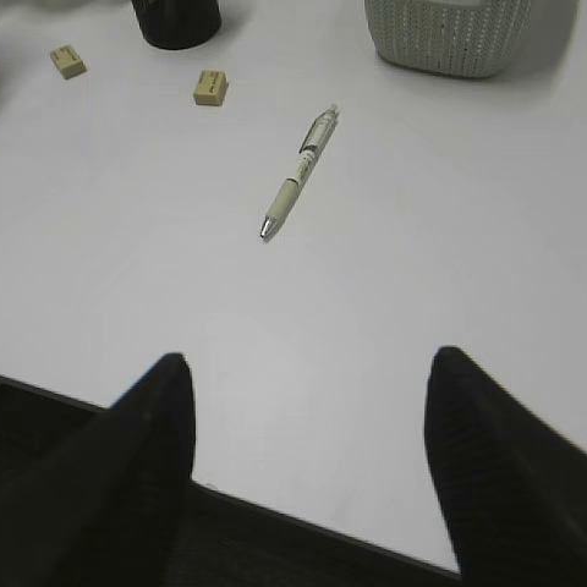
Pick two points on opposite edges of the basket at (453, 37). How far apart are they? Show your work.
Actual size ≈ 12.0 cm
Edge pixels: (373, 39), (524, 39)
Apparent size = 524 - 373 = 151 px
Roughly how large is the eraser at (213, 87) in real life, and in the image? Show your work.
Actual size ≈ 2.5 cm
Edge pixels: (196, 86), (227, 89)
Apparent size = √((227 - 196)² + (89 - 86)²) = 31 px
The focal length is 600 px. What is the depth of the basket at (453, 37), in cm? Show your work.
Depth = focal length × actual size / apparent size = 600 × 12.0 / 151 = 47.7 cm
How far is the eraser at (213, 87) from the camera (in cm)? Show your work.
Depth = focal length × actual size / apparent size = 600 × 2.5 / 31 = 48.4 cm
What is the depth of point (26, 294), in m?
0.407
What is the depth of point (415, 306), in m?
0.381
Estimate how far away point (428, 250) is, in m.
0.406
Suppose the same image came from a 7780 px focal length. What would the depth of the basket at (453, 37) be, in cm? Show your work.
Depth = focal length × actual size / apparent size = 7780 × 12.0 / 151 = 618.3 cm
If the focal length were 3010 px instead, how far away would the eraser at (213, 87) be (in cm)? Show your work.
Depth = focal length × actual size / apparent size = 3010 × 2.5 / 31 = 242.7 cm
